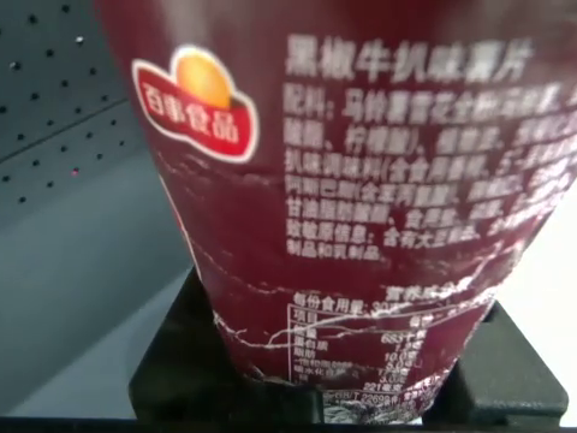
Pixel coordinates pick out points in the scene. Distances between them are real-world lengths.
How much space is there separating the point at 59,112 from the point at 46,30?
0.057 m

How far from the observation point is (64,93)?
299mm

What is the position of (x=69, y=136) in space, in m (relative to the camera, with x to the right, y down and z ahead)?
(-0.175, -0.064, 0.313)

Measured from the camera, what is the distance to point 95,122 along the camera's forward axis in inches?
12.86

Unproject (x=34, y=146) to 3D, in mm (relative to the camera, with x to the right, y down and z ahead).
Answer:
(-192, -53, 296)

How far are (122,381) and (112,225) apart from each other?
0.440 ft

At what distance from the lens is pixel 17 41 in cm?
26.4

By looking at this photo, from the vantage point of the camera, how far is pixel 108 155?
348 millimetres

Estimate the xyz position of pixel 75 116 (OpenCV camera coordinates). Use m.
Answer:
(-0.169, -0.080, 0.311)

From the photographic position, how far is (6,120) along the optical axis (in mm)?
276

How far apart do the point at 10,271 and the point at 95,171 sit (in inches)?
4.08

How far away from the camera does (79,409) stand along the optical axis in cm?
22.6

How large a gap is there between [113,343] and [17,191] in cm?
14.5

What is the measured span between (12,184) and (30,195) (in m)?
0.015

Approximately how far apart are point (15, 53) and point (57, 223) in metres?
0.125

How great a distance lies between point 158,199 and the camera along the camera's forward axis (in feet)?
1.140

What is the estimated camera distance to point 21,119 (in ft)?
0.928

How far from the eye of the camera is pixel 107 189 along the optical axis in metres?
0.345
